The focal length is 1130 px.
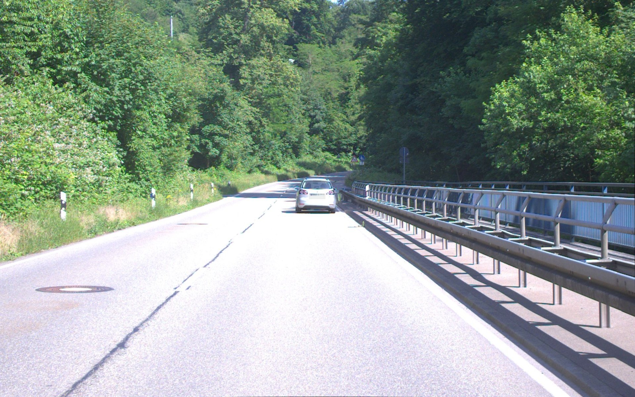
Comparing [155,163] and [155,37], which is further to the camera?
[155,163]

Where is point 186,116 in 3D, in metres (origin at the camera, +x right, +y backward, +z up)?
(-6.77, -59.43, 4.03)

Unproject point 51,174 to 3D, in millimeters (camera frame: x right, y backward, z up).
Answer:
(-7094, -30440, 524)

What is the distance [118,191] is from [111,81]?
22.1ft

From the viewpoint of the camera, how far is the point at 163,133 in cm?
5162

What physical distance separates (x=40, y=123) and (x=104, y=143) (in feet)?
15.1

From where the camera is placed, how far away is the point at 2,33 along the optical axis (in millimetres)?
39530

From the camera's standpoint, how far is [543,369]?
30.4ft

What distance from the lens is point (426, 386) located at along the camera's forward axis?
8465 millimetres

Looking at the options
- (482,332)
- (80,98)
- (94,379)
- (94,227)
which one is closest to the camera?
(94,379)

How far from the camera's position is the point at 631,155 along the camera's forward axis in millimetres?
33464

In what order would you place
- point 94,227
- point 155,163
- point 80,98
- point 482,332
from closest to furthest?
point 482,332 < point 94,227 < point 80,98 < point 155,163

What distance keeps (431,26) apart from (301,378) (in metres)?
67.4

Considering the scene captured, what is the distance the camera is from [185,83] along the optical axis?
55.4 m

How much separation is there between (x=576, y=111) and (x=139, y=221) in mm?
14336

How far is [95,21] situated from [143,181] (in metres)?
6.49

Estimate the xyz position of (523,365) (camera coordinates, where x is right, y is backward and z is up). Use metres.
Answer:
(1.72, -9.39, -1.40)

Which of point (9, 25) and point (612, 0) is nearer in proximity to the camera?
point (9, 25)

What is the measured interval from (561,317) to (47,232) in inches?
580

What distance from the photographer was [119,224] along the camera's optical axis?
105 feet

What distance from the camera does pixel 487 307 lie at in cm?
1294

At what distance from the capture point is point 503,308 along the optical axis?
12708 millimetres
